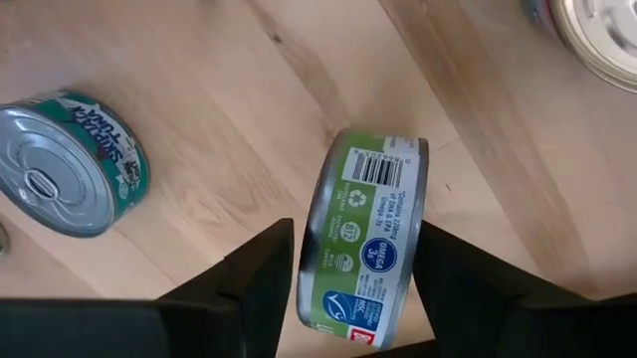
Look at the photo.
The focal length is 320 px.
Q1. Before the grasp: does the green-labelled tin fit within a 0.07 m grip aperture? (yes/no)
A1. yes

